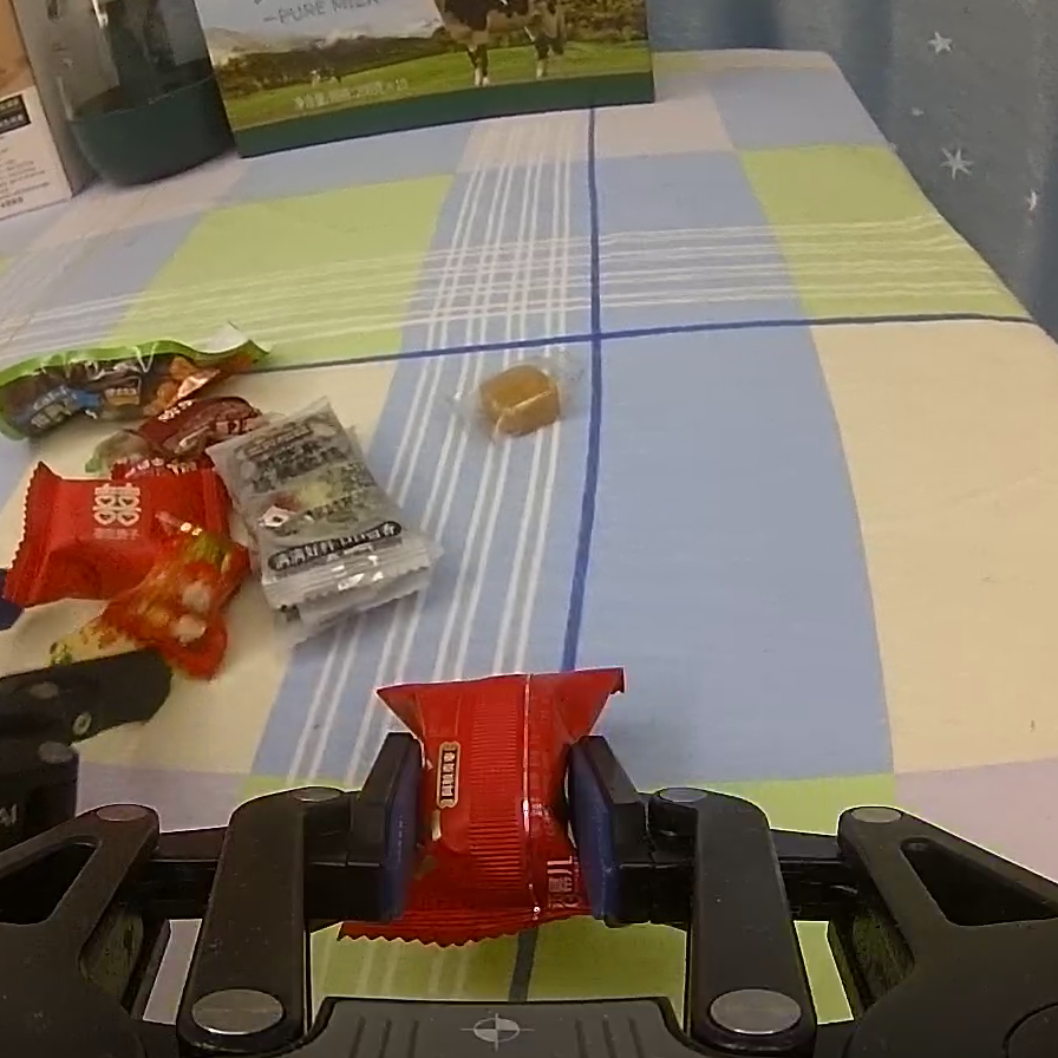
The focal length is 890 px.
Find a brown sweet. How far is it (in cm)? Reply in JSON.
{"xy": [520, 397], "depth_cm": 27.7}
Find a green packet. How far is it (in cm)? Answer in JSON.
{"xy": [47, 391], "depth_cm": 30.6}
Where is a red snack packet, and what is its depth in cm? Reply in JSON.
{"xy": [500, 872], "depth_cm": 12.6}
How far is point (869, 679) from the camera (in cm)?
19.4
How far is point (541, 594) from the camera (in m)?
0.231
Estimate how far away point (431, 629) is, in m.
0.229
